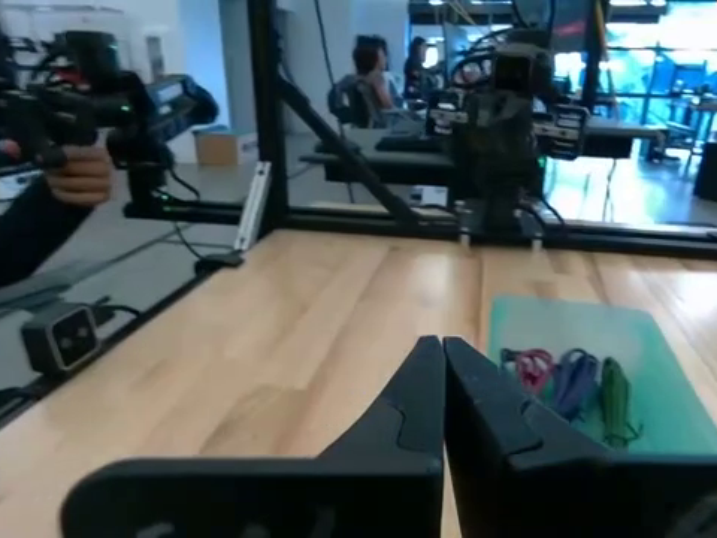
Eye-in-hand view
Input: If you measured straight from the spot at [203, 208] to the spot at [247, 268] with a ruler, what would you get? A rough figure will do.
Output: 263 millimetres
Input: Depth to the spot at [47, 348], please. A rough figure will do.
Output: 403 millimetres
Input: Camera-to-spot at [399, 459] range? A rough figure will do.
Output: 36 millimetres
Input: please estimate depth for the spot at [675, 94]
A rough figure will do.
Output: 4268 millimetres
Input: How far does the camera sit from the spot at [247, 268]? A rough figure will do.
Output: 643 millimetres
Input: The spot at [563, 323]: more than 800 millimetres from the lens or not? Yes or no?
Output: no
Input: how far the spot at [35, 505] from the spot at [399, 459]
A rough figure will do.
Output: 345 millimetres
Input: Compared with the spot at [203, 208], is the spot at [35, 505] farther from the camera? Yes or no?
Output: no
